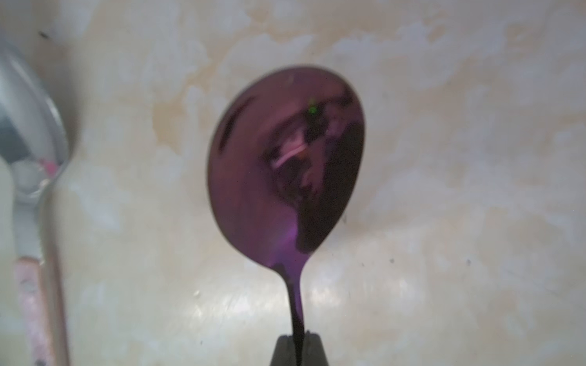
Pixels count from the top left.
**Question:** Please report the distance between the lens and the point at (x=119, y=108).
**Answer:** The point at (x=119, y=108) sits about 0.108 metres away.

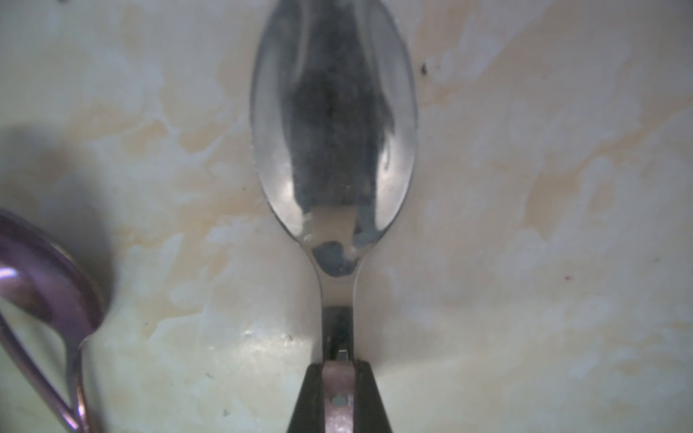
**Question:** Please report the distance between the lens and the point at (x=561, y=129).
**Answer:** The point at (x=561, y=129) sits about 0.070 metres away.

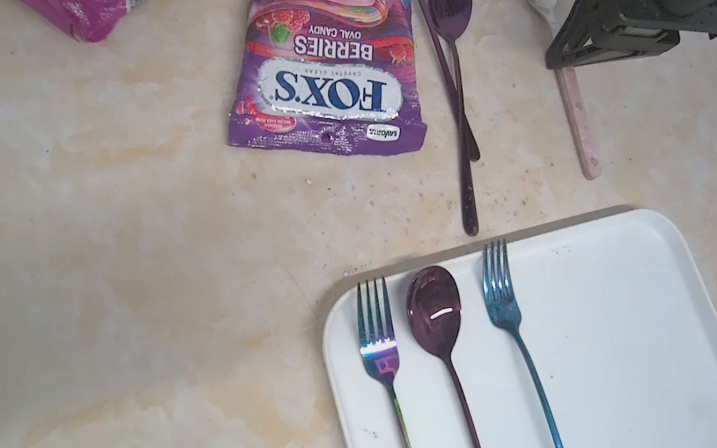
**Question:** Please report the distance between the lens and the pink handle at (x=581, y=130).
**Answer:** The pink handle at (x=581, y=130) sits about 0.390 metres away.

